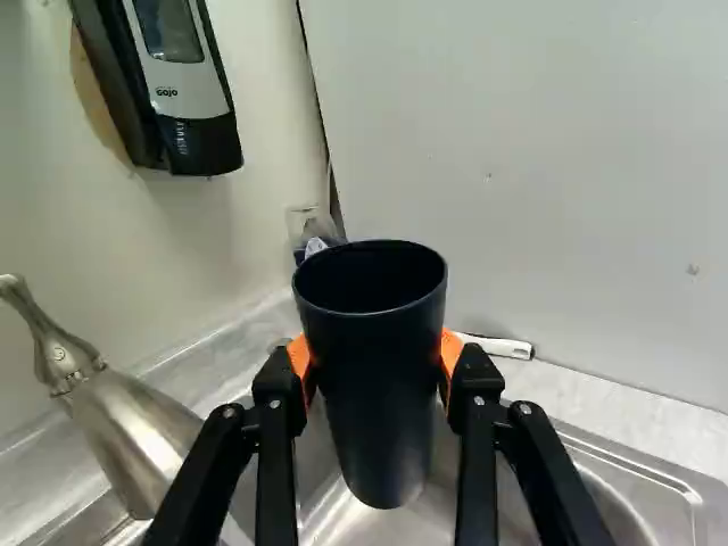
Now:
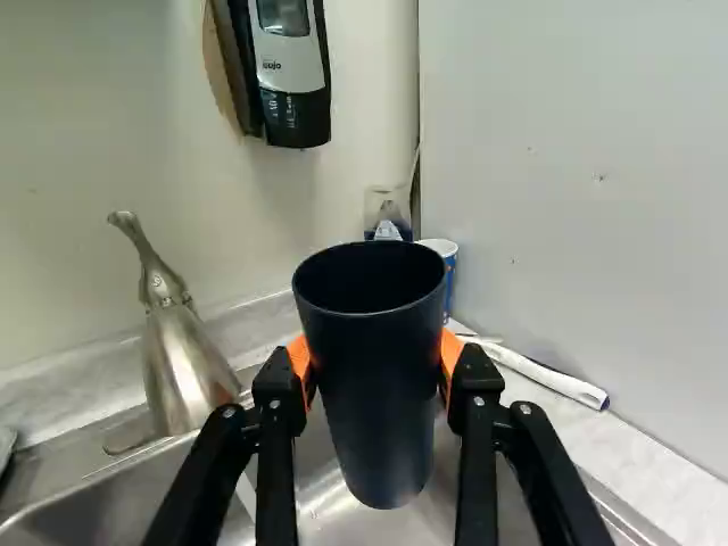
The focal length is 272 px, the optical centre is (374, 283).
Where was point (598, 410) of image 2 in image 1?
[528, 359]
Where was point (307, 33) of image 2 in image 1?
[202, 59]
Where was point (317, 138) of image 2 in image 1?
[229, 163]
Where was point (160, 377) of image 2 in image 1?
[121, 452]
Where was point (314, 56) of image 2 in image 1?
[214, 81]
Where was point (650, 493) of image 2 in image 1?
[584, 411]
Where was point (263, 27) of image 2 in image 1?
[152, 54]
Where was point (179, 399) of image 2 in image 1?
[152, 470]
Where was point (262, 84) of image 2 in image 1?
[159, 112]
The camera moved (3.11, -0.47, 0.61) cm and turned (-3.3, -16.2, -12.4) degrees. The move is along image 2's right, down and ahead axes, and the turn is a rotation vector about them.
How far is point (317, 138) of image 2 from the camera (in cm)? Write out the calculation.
Match in image 1: (229, 163)
Lens distortion: small
Without the rotation = (229, 163) rotated by (3.3, 16.2, 12.4) degrees = (342, 137)
Disparity in x = 342 − 317 = 25 px
Pixels from centre = 342 − 374 = -32 px
Depth = (focal length × move right − pixels from centre × move ahead) ÷ disparity = (272 × 3.11 − (-32) × 0.61) ÷ 25 = (845.92 − (-19.52)) ÷ 25 = 865.44 ÷ 25 = 34.6 cm
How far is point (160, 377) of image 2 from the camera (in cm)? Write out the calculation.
Match in image 1: (121, 452)
Lens distortion: too large to triangulate
Depth ≈ 16.8 cm
